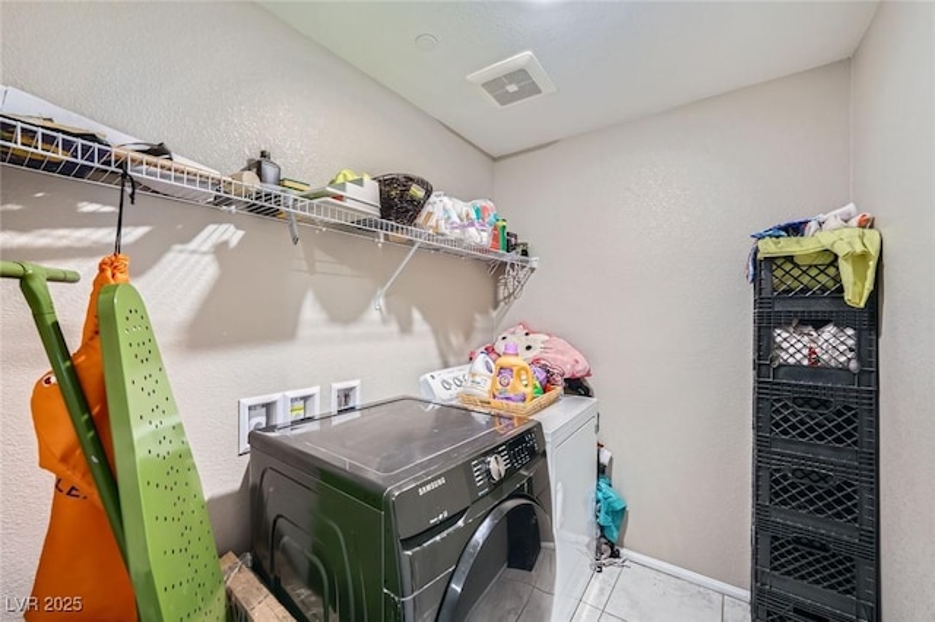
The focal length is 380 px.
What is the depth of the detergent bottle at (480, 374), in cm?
185.5
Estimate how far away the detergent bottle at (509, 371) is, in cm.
174.4
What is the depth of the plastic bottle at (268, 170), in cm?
120.4
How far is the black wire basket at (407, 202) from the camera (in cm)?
143.8
